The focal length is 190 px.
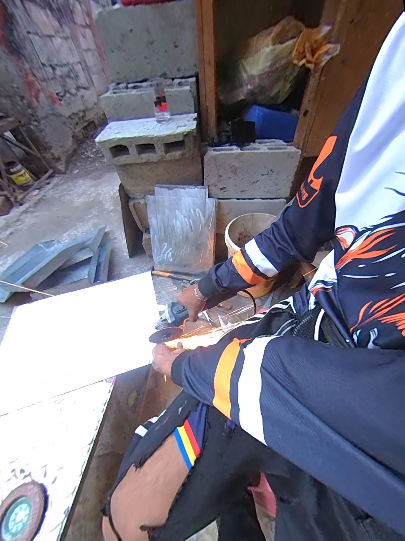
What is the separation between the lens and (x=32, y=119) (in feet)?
5.838

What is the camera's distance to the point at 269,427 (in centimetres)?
16.9

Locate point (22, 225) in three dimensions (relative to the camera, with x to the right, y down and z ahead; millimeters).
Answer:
(-1488, -376, 1542)

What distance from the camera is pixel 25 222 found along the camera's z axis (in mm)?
1565

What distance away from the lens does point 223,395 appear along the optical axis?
0.713 ft

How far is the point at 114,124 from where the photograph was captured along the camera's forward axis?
79.9 cm

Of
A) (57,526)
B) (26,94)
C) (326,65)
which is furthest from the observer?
(26,94)

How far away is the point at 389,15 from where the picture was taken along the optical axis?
628mm

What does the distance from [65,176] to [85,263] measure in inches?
64.16

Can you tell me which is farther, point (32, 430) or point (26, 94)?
point (26, 94)

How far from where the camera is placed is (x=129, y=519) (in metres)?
0.215

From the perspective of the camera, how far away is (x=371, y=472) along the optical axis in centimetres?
10.9

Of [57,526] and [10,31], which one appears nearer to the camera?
[57,526]

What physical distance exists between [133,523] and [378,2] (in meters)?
1.379

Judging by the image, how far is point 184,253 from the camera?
106.8 cm

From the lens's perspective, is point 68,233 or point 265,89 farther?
point 68,233

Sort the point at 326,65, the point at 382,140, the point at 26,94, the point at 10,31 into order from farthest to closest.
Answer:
the point at 26,94
the point at 10,31
the point at 326,65
the point at 382,140

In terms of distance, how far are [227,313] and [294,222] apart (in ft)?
2.204

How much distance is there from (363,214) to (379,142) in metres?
0.066

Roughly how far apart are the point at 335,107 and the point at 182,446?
4.184 feet

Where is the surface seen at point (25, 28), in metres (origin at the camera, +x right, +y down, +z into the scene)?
(-1.482, -2.020, 1.559)

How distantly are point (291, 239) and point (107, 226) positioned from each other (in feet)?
4.791

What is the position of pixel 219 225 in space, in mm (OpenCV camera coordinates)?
(86, -230, 961)
